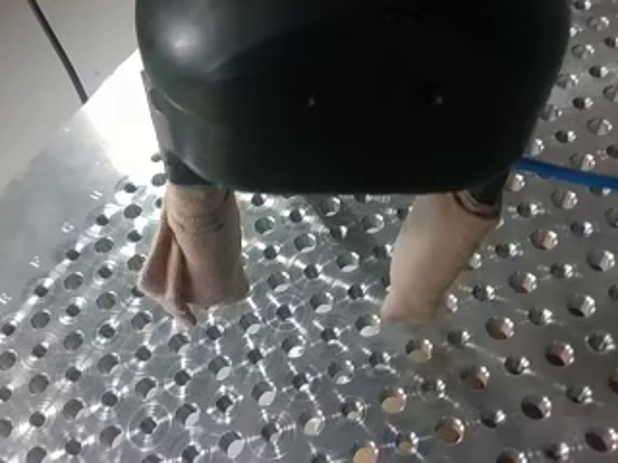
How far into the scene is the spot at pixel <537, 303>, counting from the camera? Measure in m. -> 0.207 m
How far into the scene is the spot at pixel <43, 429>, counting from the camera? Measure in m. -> 0.210 m
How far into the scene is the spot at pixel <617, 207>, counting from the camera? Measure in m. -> 0.223 m
